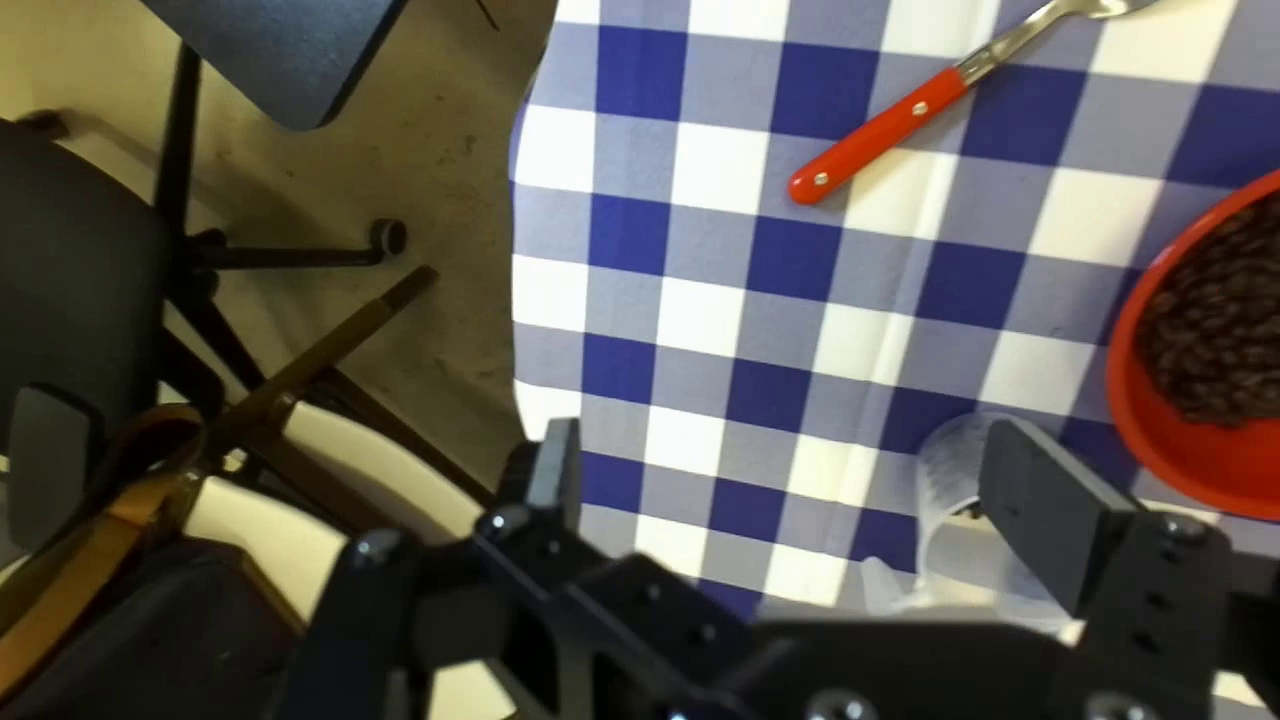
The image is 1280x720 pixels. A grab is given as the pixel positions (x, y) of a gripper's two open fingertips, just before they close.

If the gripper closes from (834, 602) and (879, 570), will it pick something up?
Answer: No

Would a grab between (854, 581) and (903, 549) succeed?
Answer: Yes

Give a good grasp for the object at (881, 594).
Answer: [[853, 579], [902, 550]]

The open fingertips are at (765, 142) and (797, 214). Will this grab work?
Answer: No

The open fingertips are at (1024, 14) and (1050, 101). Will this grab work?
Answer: No

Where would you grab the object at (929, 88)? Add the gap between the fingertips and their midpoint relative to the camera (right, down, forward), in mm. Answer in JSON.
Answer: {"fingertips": [[870, 88], [915, 159]], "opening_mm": 40, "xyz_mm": [120, -111, 346]}

